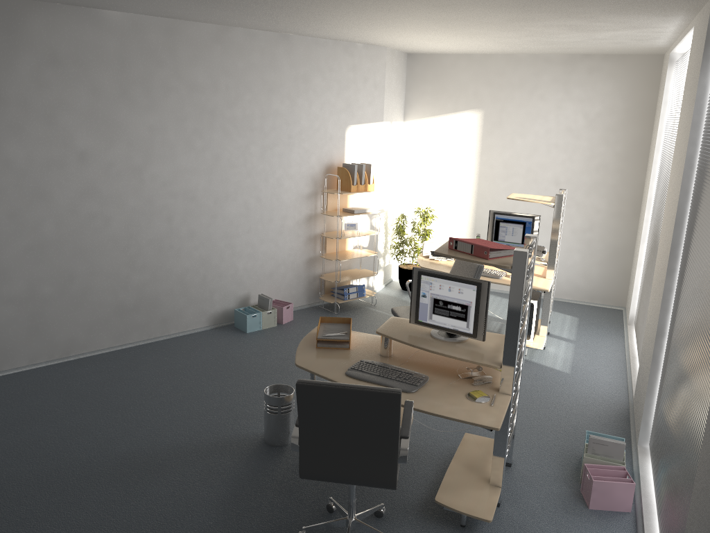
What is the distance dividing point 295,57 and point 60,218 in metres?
2.85

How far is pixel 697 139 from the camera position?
3.80 meters

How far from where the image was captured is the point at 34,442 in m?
4.17

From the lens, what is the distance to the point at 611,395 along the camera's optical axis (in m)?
5.22

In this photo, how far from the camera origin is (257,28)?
5.92m

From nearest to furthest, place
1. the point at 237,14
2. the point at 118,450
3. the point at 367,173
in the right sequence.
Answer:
the point at 118,450 < the point at 237,14 < the point at 367,173

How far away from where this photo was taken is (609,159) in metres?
7.30

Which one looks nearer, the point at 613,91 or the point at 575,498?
the point at 575,498

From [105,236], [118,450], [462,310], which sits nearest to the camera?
[462,310]

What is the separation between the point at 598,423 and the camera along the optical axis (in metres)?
4.73

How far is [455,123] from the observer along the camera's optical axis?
7.89 metres

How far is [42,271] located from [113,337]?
35.9 inches

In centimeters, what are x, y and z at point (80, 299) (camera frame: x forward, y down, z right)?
(548, 29, -244)

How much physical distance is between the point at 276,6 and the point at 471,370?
3011 mm

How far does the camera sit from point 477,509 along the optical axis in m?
3.43

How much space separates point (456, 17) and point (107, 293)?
385 cm

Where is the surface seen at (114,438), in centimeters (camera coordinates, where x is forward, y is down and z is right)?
(426, 119, -167)

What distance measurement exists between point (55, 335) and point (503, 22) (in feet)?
15.2

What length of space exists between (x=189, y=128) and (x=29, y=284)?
6.49 ft

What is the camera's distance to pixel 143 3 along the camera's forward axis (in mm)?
4714

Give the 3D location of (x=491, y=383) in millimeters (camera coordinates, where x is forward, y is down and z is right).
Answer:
(3628, 689, 804)

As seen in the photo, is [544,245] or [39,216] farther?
[544,245]

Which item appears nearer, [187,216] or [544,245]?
[187,216]
